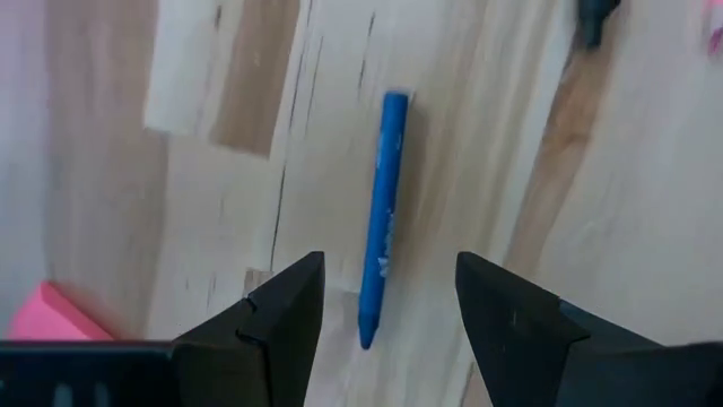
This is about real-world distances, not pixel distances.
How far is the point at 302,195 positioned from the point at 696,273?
0.144 meters

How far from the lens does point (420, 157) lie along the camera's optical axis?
0.409 ft

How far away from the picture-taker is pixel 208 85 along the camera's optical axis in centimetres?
12.1

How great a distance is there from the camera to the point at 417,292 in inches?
5.24

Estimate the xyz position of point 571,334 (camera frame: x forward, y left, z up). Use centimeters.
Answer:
(6.1, -3.5, -2.1)

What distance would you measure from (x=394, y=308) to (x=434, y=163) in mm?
54

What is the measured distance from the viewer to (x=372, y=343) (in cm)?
13.7

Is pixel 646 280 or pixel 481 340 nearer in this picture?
pixel 481 340

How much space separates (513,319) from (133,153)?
12.8 centimetres

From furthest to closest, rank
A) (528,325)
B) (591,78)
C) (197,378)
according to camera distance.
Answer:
1. (591,78)
2. (528,325)
3. (197,378)

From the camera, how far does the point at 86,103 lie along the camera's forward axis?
12.2 centimetres

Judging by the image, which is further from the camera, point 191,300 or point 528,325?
point 191,300

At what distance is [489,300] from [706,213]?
102 millimetres

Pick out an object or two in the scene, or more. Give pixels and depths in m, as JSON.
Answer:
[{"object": "blue crayon", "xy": [384, 204], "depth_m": 0.121}]

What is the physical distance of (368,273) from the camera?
12.6 centimetres

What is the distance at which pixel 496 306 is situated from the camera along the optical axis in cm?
8.1

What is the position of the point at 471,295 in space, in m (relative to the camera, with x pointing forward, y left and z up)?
(0.093, -0.027, -0.023)

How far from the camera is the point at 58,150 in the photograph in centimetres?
12.5
